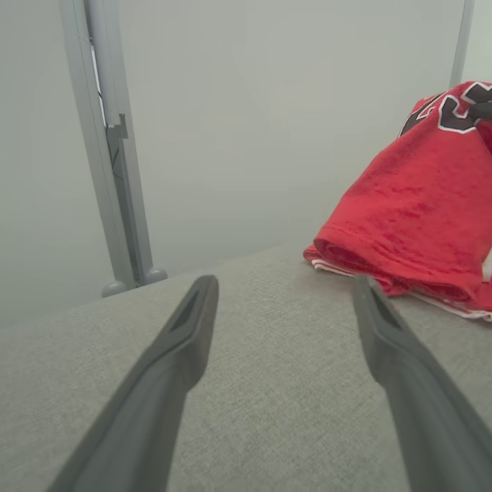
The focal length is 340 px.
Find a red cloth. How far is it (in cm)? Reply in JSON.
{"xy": [428, 209], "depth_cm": 29.6}
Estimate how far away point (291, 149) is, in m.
0.677
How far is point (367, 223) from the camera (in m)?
0.301
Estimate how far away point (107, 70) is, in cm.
43.8
